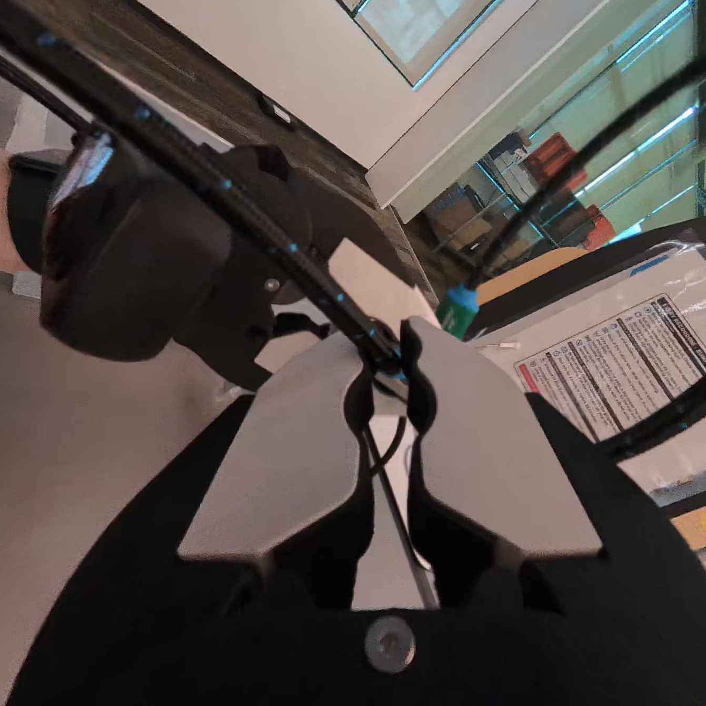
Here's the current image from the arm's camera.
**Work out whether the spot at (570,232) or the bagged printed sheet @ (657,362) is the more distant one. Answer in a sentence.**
Measured from the camera, the farther of the spot at (570,232) and the bagged printed sheet @ (657,362) is the spot at (570,232).

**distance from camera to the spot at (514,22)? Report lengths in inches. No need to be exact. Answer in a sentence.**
From the viewpoint of this photo, the spot at (514,22) is 113 inches away.

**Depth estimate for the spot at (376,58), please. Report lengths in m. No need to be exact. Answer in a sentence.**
The estimated depth of the spot at (376,58) from the camera is 2.87 meters.

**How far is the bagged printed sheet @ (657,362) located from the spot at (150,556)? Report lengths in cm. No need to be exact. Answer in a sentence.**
Between the bagged printed sheet @ (657,362) and the spot at (150,556), the distance is 49 centimeters.

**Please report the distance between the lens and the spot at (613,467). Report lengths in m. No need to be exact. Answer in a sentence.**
The spot at (613,467) appears at a camera distance of 0.07 meters.

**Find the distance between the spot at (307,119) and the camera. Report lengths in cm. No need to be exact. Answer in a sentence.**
In camera coordinates, the spot at (307,119) has a depth of 311 centimeters.

